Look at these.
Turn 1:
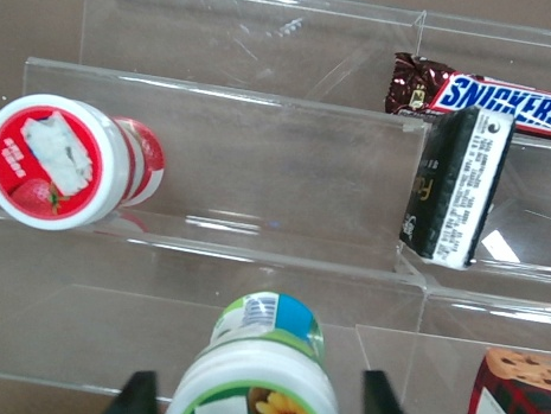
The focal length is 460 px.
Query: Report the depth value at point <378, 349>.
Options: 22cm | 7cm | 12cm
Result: 22cm
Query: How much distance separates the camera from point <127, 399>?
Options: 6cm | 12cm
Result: 12cm
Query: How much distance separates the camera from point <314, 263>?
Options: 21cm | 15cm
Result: 21cm
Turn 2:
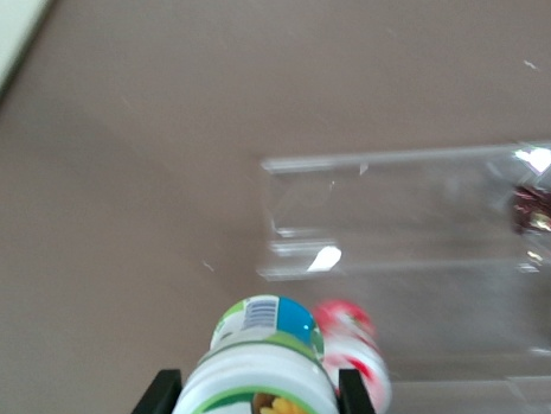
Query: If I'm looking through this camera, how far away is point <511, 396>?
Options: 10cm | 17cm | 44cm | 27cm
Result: 44cm
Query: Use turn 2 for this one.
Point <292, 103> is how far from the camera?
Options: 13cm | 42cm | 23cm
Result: 42cm
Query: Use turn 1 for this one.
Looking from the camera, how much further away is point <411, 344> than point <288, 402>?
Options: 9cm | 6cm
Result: 9cm
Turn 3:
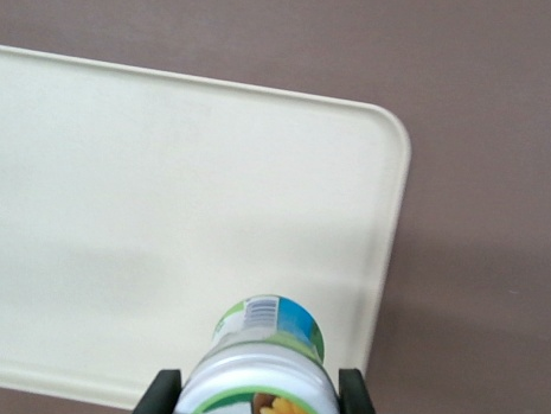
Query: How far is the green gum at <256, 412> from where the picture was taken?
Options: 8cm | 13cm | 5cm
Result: 13cm
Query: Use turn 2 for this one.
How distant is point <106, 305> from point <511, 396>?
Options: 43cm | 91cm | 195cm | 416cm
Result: 43cm
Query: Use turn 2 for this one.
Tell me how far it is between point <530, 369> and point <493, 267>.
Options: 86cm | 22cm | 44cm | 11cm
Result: 11cm
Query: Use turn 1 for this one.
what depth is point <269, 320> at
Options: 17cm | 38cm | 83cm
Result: 17cm
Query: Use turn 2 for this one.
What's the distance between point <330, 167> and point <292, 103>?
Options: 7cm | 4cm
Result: 7cm
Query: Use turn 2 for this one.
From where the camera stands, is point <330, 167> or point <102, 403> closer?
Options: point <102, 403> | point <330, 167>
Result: point <330, 167>
